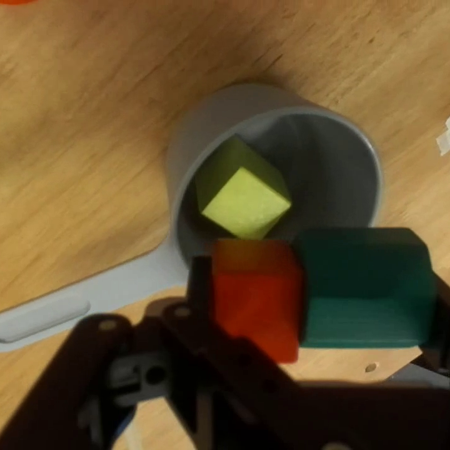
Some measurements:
### If this camera image were flipped horizontally twice, which side of the orange-red block at (258, 277) would the green block at (369, 275) be on: right or left?
right

### Scanning the photo from the right edge inward, does the green block at (369, 275) show up earlier than the orange-red block at (258, 277)?
yes

